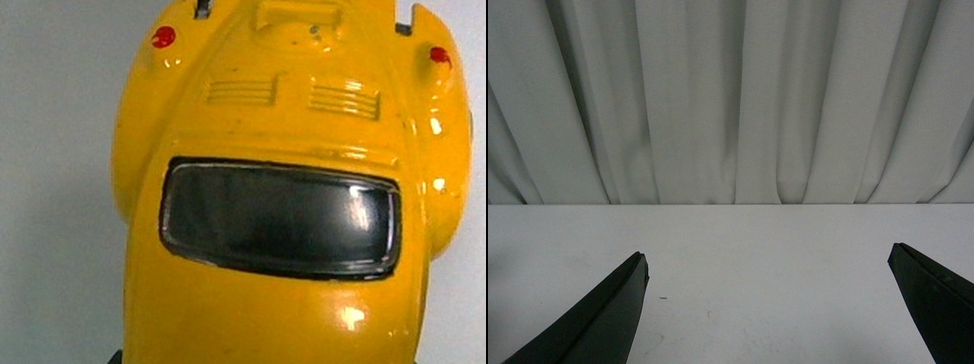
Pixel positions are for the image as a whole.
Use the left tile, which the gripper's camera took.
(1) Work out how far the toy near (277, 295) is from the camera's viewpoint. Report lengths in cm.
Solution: Close to 6.5 cm.
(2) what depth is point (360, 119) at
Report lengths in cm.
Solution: Estimated at 7.0 cm.
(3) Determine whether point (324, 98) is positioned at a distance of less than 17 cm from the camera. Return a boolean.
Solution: true
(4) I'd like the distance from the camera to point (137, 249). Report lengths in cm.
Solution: Maybe 7.0 cm.
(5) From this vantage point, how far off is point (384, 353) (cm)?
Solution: It's roughly 6.9 cm from the lens.
